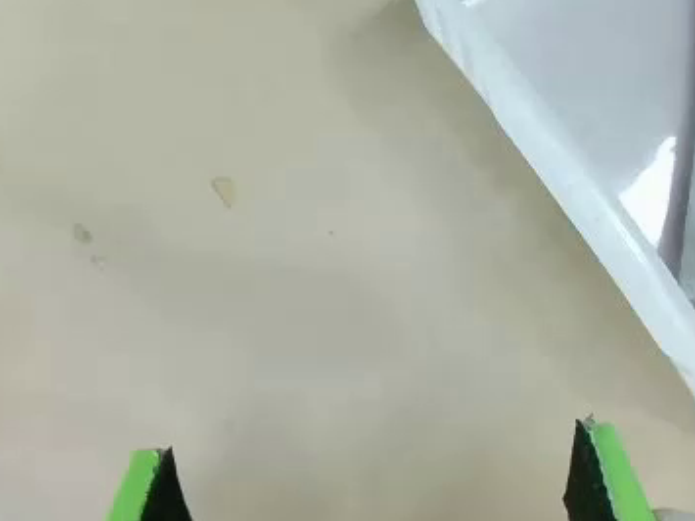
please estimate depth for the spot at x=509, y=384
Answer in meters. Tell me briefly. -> The spot at x=509, y=384 has a depth from the camera of 0.238 m.
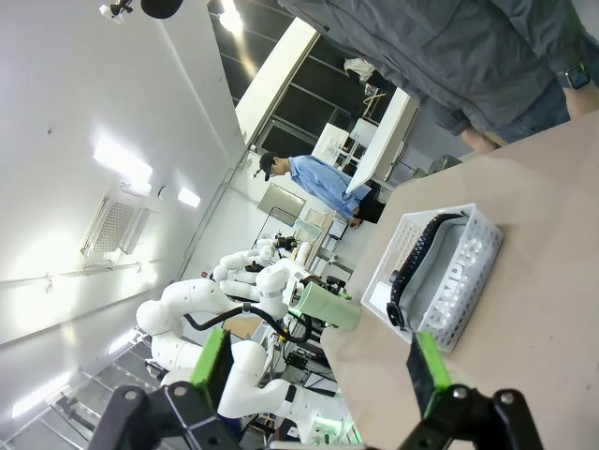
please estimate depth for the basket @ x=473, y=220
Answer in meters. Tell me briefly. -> The basket @ x=473, y=220 has a depth from the camera of 0.420 m.
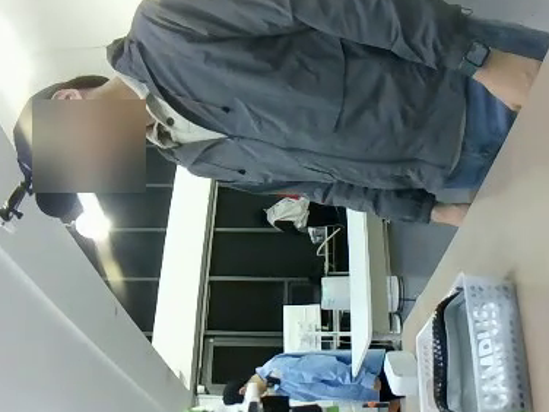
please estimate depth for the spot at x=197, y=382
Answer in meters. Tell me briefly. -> The spot at x=197, y=382 has a depth from the camera of 5.356 m.
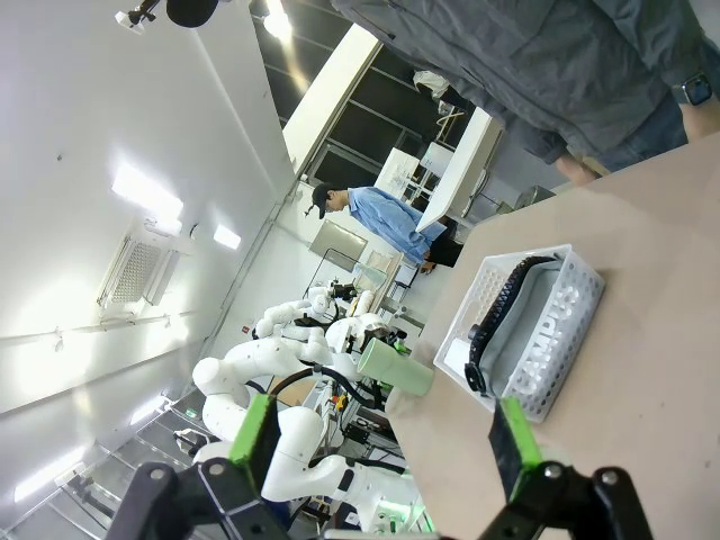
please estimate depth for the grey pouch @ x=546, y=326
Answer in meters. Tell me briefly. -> The grey pouch @ x=546, y=326 has a depth from the camera of 0.434 m.
